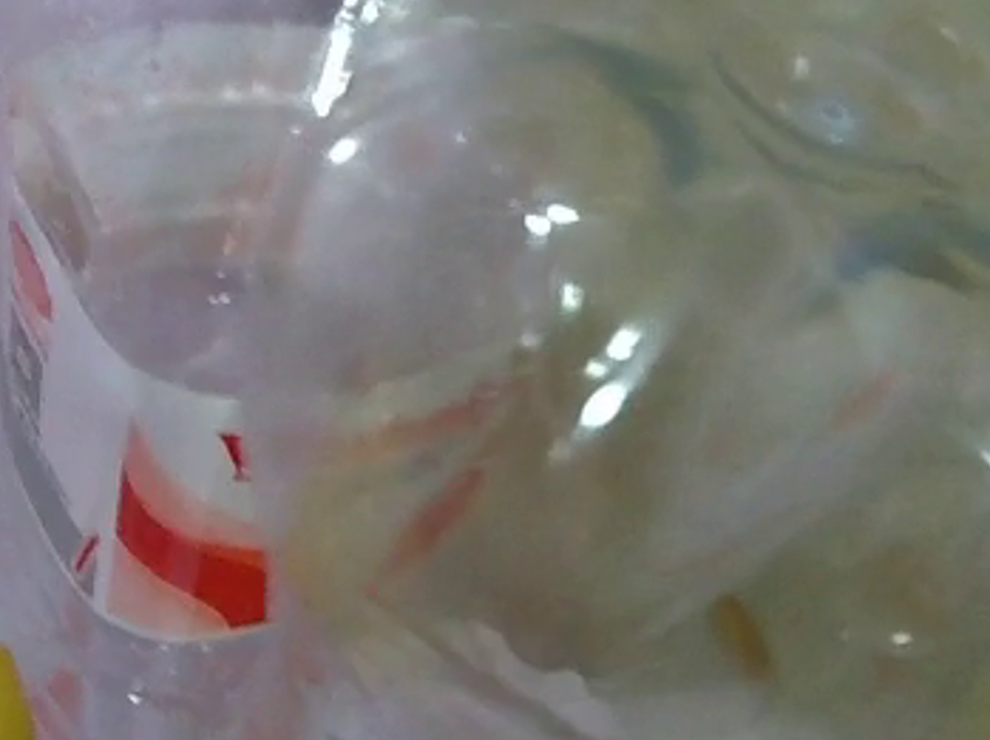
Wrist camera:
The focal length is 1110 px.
[request] In the image, to point at the white-capped bottle at (146,313), up or down for the end effector?
(A) up
(B) down
[reply] (A)
[request] Horizontal alignment with the white-capped bottle at (146,313) requires moving which way, left or right?
(A) left
(B) right
[reply] (A)
[request] Along the approach direction, how far is the white-capped bottle at (146,313) past the fingertips?
(A) 25 mm
(B) 52 mm
[reply] (A)
